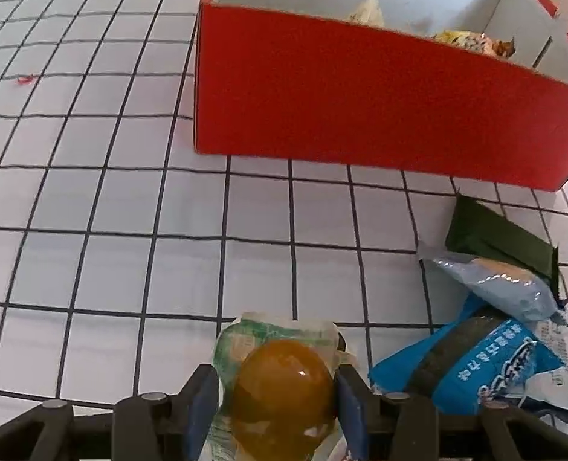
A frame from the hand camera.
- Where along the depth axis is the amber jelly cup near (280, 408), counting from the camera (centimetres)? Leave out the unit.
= 12.7
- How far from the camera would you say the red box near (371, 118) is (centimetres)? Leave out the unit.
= 25.3
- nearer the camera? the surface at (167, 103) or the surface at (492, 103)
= surface at (492, 103)
